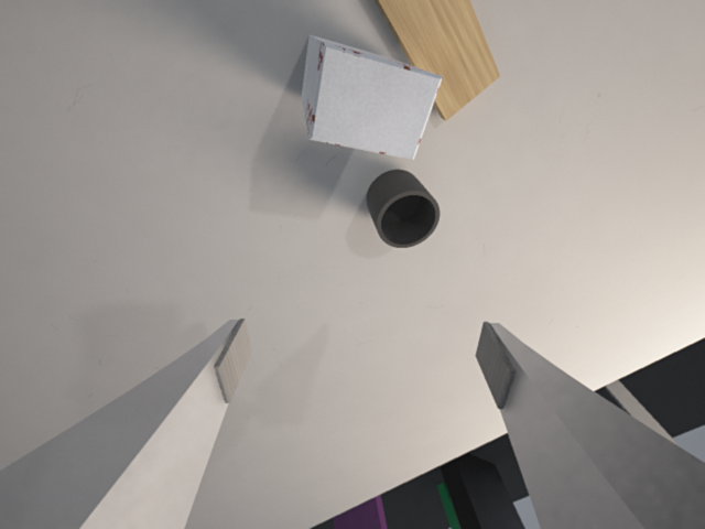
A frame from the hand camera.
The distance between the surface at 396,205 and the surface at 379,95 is 0.100 metres.
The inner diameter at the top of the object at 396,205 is 0.031 metres.
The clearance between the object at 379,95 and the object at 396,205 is 0.032 metres.
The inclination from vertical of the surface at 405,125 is 90 deg.
